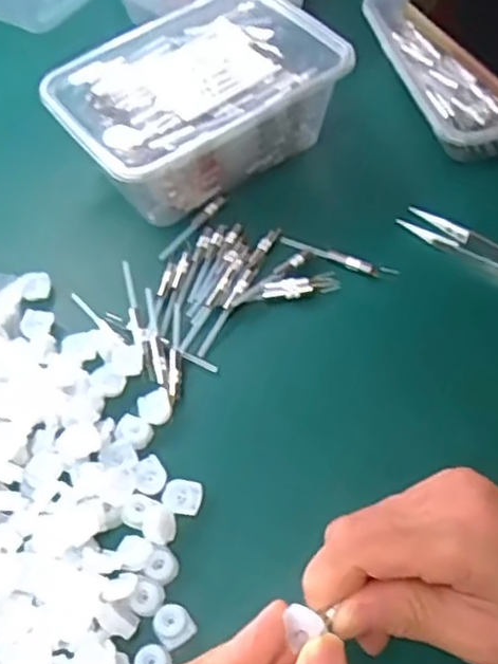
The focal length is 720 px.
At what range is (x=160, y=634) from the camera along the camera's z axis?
1.019 feet

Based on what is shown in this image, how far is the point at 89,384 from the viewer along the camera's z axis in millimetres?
387

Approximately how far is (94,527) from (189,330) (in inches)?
4.97

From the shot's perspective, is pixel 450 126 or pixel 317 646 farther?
pixel 450 126

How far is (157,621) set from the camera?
1.031 ft

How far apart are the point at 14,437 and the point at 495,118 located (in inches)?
13.60

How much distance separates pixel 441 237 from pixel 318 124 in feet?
0.404

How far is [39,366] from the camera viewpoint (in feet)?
1.293

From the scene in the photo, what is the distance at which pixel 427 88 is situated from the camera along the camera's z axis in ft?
1.610

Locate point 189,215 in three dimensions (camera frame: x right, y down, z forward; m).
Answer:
(-0.038, -0.073, 0.467)

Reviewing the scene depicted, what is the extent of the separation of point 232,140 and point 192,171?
30 mm

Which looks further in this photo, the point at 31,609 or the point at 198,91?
the point at 198,91

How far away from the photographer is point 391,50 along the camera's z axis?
51.6cm

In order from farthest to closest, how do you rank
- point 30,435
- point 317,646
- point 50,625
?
1. point 30,435
2. point 50,625
3. point 317,646

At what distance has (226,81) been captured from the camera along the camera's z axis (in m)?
0.452

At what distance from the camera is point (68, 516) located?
1.112 feet

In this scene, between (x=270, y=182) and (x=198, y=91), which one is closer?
(x=198, y=91)

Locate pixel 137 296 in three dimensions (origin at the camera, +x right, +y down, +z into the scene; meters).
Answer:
(-0.064, -0.020, 0.418)

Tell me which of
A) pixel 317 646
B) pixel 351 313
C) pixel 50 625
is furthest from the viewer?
pixel 351 313

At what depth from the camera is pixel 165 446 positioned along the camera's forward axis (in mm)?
372

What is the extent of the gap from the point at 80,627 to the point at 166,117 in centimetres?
28.9

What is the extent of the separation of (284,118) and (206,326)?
0.144 metres

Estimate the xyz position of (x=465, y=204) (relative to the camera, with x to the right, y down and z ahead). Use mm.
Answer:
(134, -78, 451)
